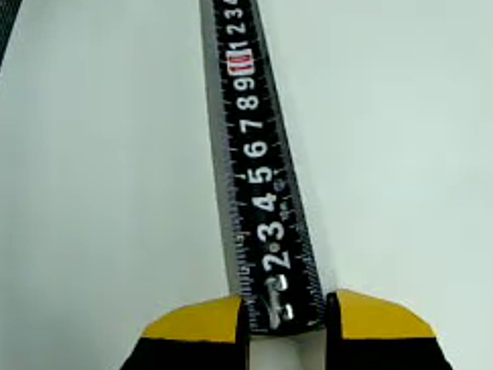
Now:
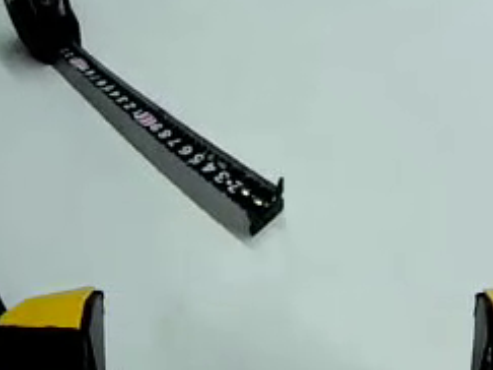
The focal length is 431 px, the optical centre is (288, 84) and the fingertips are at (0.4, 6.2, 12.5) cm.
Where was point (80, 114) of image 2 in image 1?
[185, 7]
